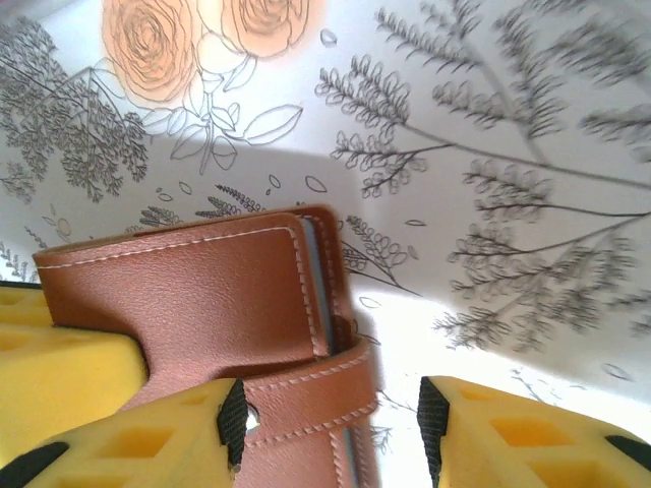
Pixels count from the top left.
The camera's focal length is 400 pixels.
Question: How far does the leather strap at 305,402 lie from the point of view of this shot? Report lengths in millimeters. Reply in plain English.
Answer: Seen from the camera, the leather strap at 305,402 lies at a depth of 102 millimeters.

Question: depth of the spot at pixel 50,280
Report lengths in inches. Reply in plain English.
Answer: Measured from the camera, the spot at pixel 50,280 is 3.9 inches away.

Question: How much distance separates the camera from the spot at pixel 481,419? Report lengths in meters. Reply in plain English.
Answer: In this image, the depth of the spot at pixel 481,419 is roughly 0.068 meters.

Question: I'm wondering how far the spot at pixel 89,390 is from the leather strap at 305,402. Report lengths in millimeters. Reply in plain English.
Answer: The actual distance between the leather strap at 305,402 and the spot at pixel 89,390 is close to 54 millimeters.

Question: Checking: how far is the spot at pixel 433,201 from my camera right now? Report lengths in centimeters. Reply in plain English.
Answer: The camera is separated from the spot at pixel 433,201 by 9.8 centimeters.

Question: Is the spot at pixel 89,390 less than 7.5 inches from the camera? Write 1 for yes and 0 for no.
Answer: 1

